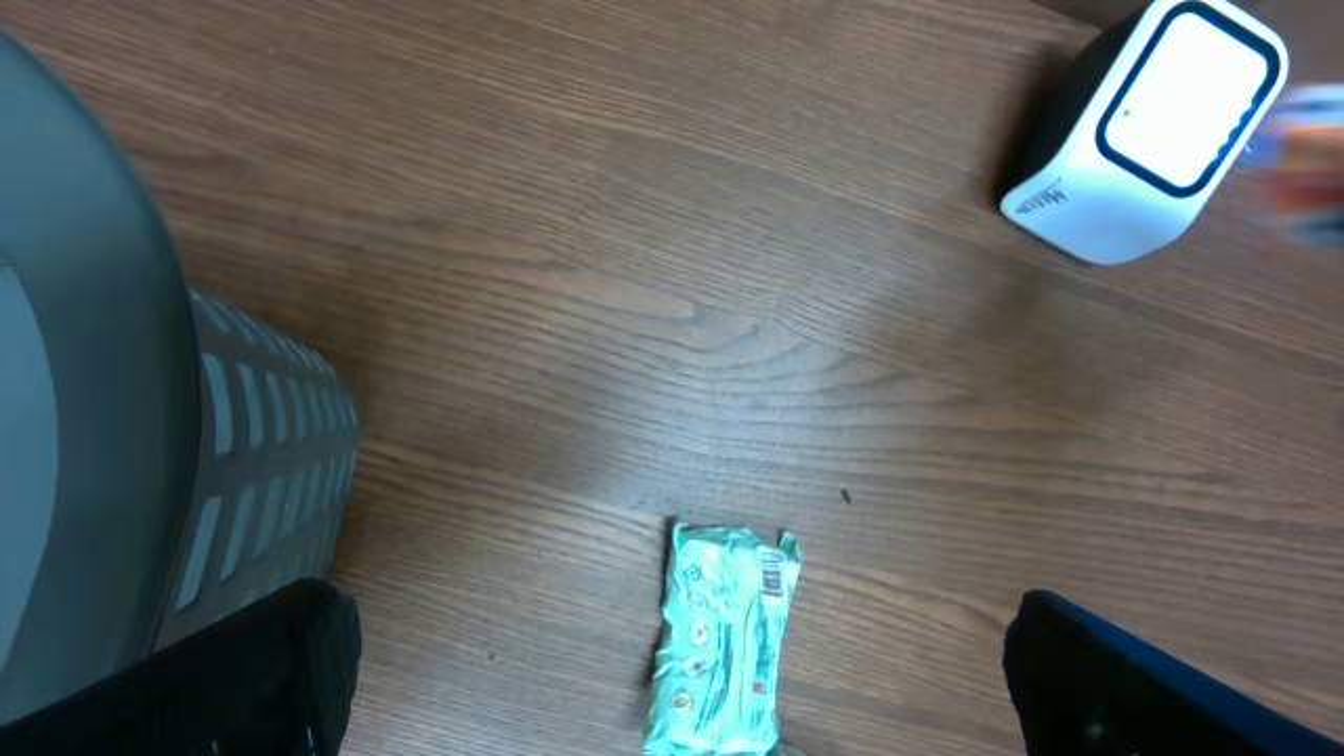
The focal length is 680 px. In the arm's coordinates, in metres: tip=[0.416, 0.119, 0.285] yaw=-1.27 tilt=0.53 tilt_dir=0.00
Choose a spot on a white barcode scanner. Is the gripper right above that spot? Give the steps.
White barcode scanner: at (1164, 95)
Spot straight below the gripper: (585, 464)
Offset right in the picture ~ 0.297 m
Offset up in the picture ~ 0.199 m
Picture right, in the arm's axes = (cos(yaw), sin(yaw)) = (cos(-1.27), sin(-1.27)) = (0.296, -0.955)
Picture up, in the arm's axes = (-sin(yaw), cos(yaw)) = (0.955, 0.296)
Move = offset right * picture right + offset up * picture up = 0.297 * (0.296, -0.955) + 0.199 * (0.955, 0.296) = (0.278, -0.225) m
Target = tip + move = (0.416, 0.119) + (0.278, -0.225) = (0.694, -0.106) m
Length of the move = sqrt(0.278**2 + (-0.225)**2) = 0.358 m
Lined up (within 0.02 m)? 0.358 >= 0.02, so no
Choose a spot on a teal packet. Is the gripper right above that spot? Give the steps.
Teal packet: at (729, 574)
Spot straight below the gripper: (585, 464)
Offset right in the picture ~ 0.077 m
Offset up in the picture ~ -0.058 m
Picture right, in the arm's axes = (cos(yaw), sin(yaw)) = (cos(-1.27), sin(-1.27)) = (0.296, -0.955)
Picture up, in the arm's axes = (-sin(yaw), cos(yaw)) = (0.955, 0.296)
Move = offset right * picture right + offset up * picture up = 0.077 * (0.296, -0.955) + (-0.058) * (0.955, 0.296) = (-0.033, -0.091) m
Target = tip + move = (0.416, 0.119) + (-0.033, -0.091) = (0.383, 0.028) m
Length of the move = sqrt((-0.033)**2 + (-0.091)**2) = 0.097 m
Lined up (within 0.02 m)? 0.097 >= 0.02, so no
